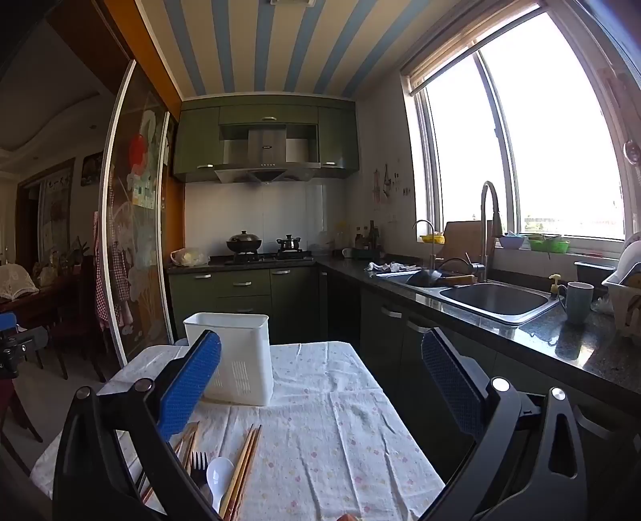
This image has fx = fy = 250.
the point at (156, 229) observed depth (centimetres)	162.7
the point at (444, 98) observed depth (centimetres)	127.7
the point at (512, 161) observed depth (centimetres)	88.3
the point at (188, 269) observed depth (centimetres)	182.6
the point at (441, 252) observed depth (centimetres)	128.5
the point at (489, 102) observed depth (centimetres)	88.3
